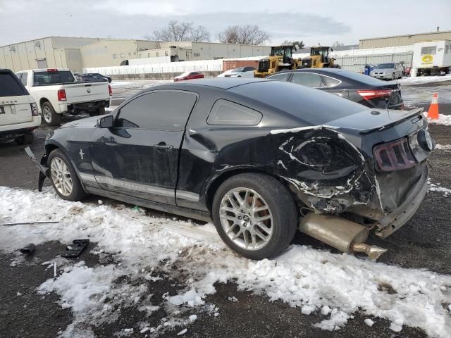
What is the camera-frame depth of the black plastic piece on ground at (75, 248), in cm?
360.4
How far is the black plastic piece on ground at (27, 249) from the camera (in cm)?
362.3
